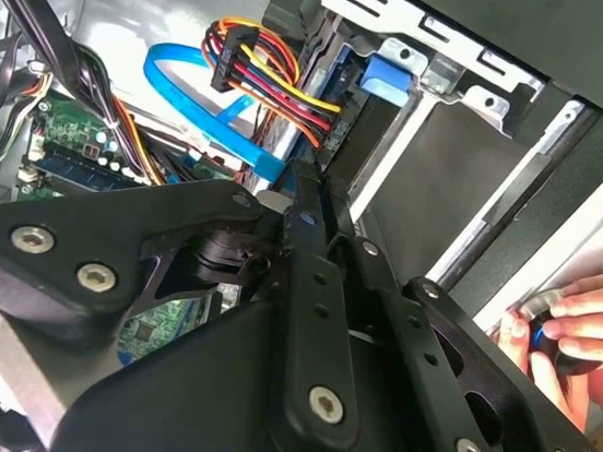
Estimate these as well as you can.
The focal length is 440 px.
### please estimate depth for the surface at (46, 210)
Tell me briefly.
About 7.3 cm from the camera.

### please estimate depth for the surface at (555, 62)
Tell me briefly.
About 13.4 cm from the camera.

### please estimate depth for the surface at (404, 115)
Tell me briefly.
About 16.3 cm from the camera.

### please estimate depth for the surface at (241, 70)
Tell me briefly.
About 15.8 cm from the camera.

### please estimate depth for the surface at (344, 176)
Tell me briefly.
About 17.5 cm from the camera.

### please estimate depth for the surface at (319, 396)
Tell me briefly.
About 6.4 cm from the camera.

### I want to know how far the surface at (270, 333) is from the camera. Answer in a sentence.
The camera is 8.0 cm from the surface at (270, 333).

